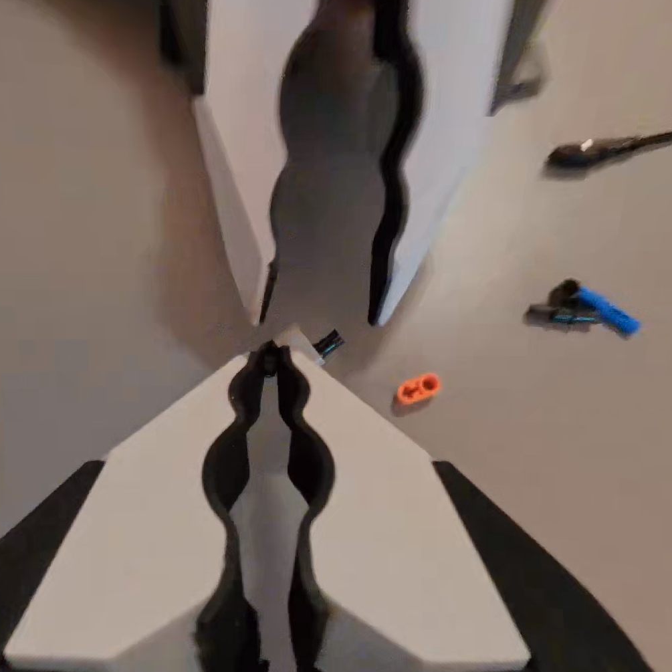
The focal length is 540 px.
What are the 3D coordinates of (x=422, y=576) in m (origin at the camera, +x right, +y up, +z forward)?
(0.012, -0.033, 0.072)

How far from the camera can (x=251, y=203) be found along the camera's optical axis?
0.150 m

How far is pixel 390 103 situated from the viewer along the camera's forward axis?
0.767 feet

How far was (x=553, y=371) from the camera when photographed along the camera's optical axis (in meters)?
0.207

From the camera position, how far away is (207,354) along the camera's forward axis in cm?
20.1

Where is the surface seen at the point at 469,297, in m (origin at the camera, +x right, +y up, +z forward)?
(0.048, 0.012, 0.213)

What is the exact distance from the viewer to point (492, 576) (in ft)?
0.241

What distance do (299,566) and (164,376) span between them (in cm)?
14.0

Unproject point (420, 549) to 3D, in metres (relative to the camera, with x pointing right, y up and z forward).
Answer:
(0.012, -0.031, 0.077)

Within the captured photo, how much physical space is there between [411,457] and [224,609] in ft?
0.143

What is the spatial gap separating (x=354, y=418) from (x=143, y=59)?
200 mm

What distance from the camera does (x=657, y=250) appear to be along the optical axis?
8.73 inches

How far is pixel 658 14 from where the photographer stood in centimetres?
24.9

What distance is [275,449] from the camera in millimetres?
192

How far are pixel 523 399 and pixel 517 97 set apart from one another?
0.120 metres

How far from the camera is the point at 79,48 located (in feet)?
0.761
